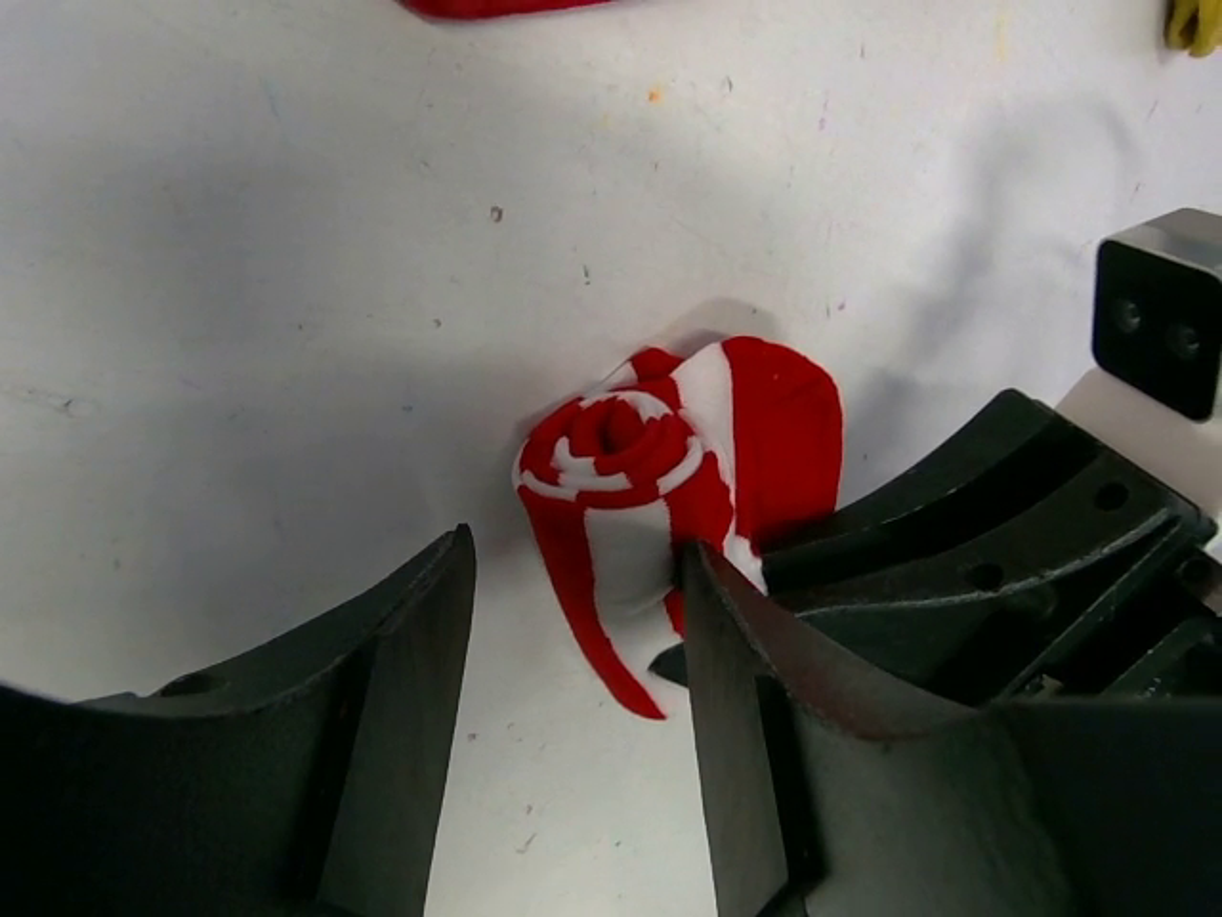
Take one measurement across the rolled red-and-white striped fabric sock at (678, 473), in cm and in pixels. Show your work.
Physical size ≈ 8.7 cm
Edges: (564, 614), (782, 347)
Size in the image = √((782 - 564)² + (614 - 347)²) = 345 px
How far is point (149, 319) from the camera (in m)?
0.110
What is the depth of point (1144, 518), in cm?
16.3
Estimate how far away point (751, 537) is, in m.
0.201
